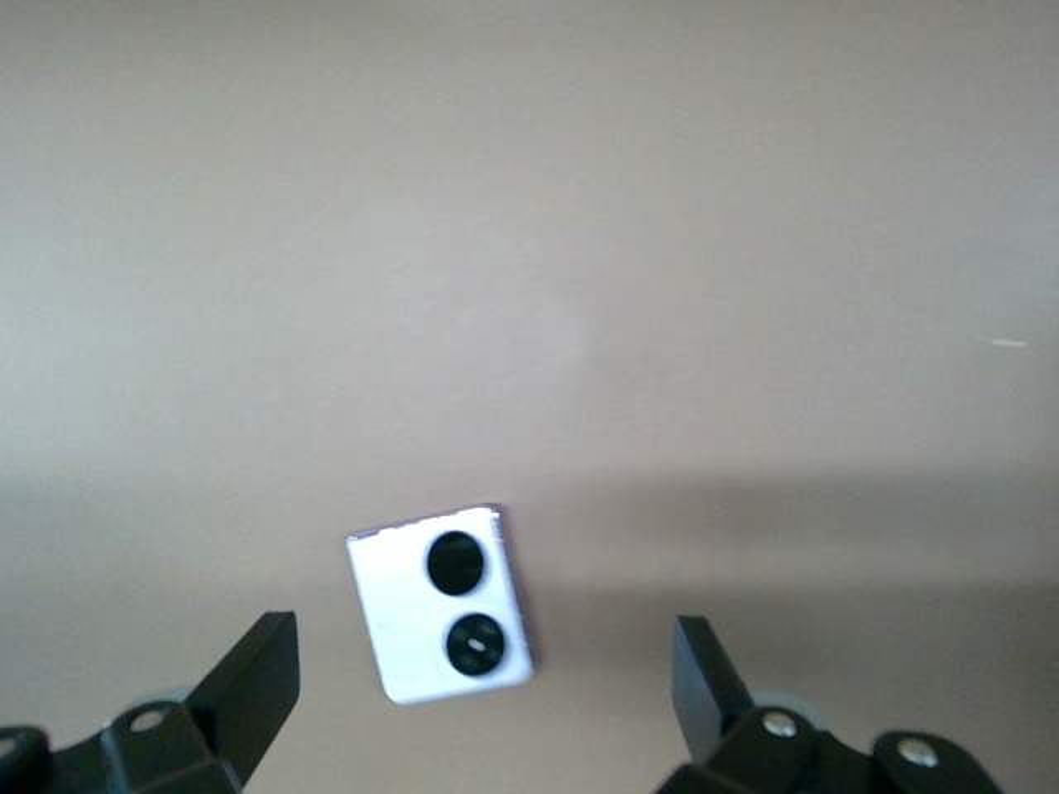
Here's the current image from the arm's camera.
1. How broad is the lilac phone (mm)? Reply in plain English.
Something like 79 millimeters.
